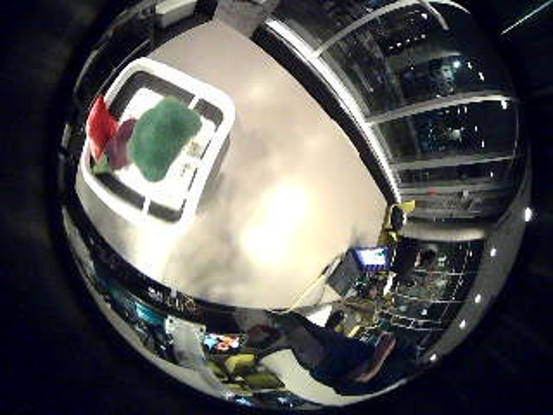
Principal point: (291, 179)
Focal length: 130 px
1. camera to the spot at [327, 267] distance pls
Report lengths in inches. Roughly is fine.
23 in.
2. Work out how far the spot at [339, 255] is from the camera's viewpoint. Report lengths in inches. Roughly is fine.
Approximately 25 in.
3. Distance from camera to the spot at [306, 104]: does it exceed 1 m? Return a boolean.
False
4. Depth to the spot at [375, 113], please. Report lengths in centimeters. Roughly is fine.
170 cm, roughly.
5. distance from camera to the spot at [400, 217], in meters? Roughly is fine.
About 1.72 m from the camera.
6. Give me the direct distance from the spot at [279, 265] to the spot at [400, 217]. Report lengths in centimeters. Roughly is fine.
It's about 229 cm.
